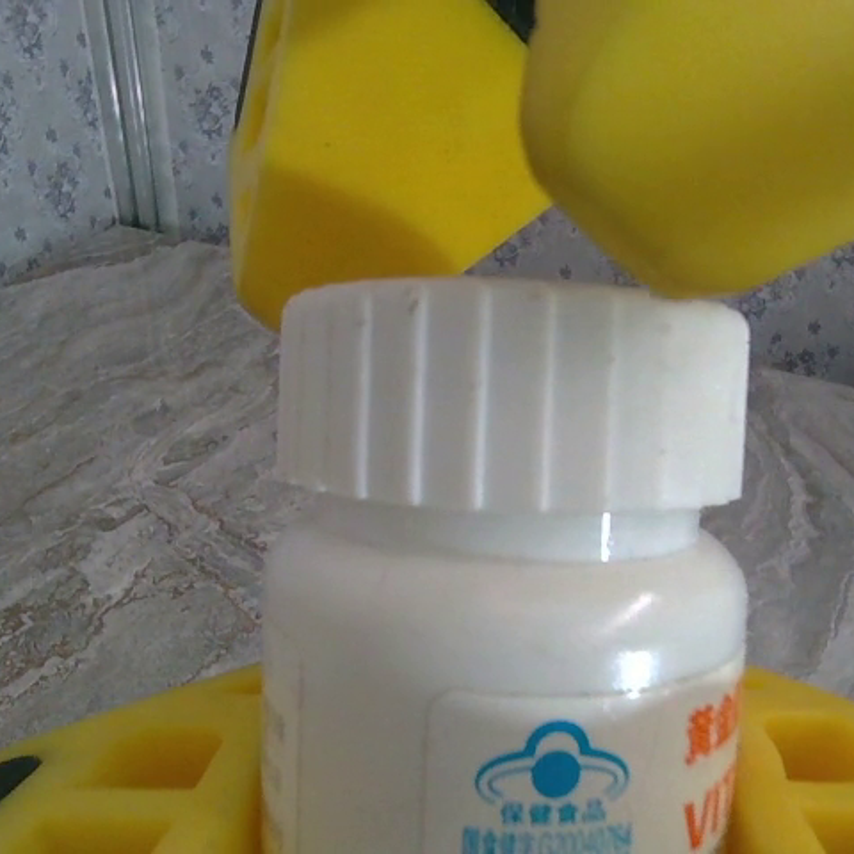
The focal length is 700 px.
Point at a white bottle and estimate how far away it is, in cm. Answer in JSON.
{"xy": [500, 712], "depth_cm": 4.5}
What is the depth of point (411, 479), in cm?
4.6
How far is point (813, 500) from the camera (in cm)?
44.8
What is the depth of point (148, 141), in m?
0.65
